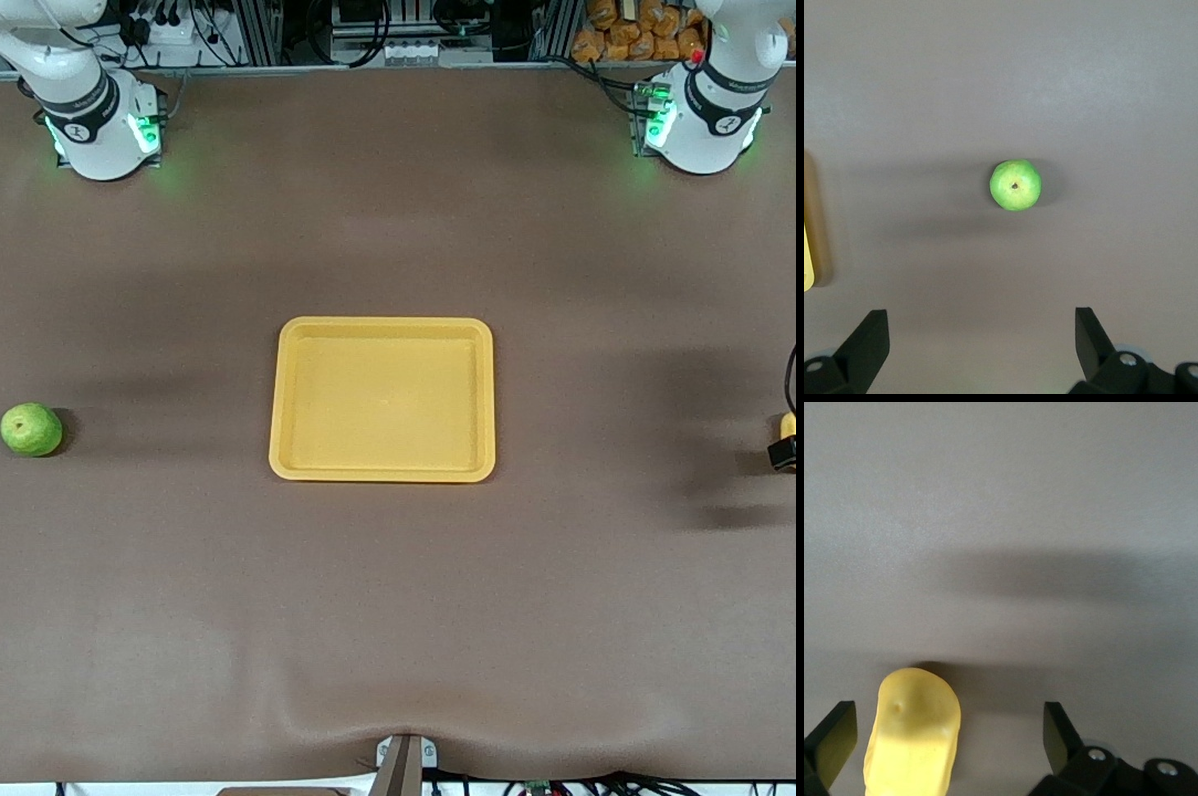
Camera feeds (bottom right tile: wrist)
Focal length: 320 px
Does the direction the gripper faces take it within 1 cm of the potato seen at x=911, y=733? Nope
